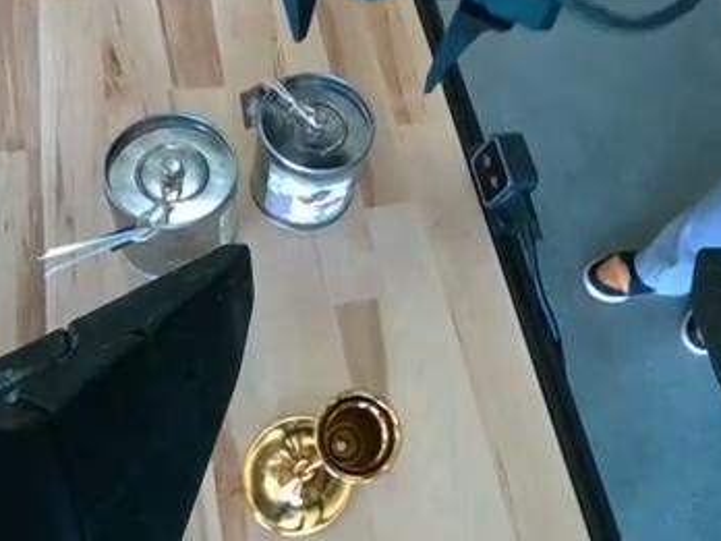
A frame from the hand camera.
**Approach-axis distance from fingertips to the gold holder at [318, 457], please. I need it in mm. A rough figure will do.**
234 mm.

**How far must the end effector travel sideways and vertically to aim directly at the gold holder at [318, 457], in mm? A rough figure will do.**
Left 71 mm, down 252 mm.

